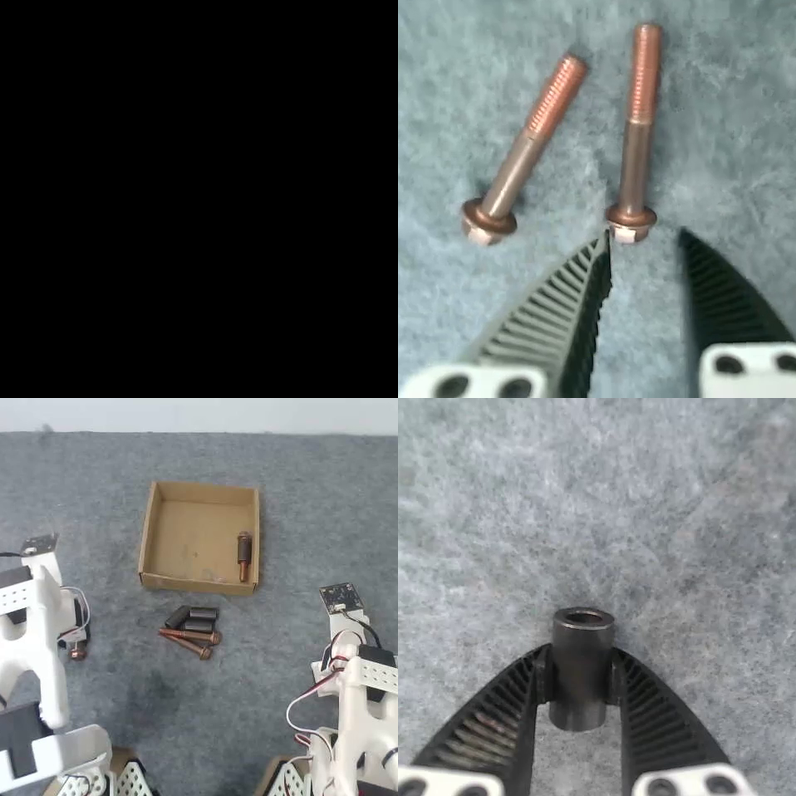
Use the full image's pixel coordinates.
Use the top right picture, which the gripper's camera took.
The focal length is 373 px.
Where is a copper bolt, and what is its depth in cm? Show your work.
Pixel: (633, 141)
Endpoints: (630, 243), (636, 27)
Apparent size = sqrt((636 - 630)**2 + (243 - 27)**2) = 216 px
True size ~ 7.2 cm
Distance = focal length * true size / apparent size = 373 * 7.2 / 216 = 12.4 cm
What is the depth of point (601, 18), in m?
0.110
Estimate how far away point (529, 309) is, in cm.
9.3
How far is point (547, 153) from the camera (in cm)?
13.2
